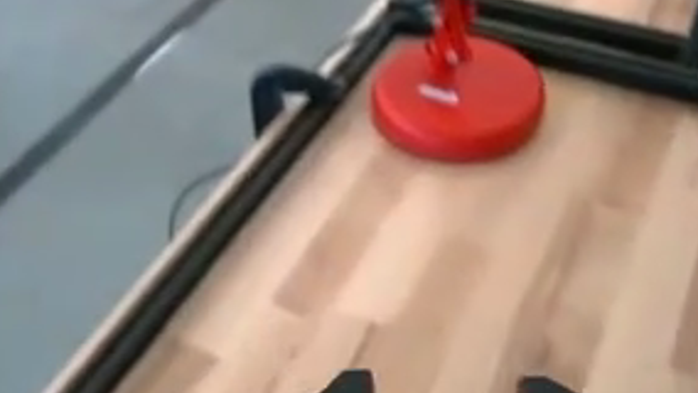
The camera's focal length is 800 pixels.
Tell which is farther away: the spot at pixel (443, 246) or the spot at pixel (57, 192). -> The spot at pixel (57, 192).
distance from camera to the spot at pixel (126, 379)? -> I'd estimate 0.51 m.
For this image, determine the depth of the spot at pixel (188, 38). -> Looks like 2.29 m.
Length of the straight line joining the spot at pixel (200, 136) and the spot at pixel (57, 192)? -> 0.36 m or so.
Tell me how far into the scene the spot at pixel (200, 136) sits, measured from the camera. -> Somewhere near 1.99 m.
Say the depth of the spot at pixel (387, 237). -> Somewhere near 0.59 m.
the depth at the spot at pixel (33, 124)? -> 2.06 m, roughly.
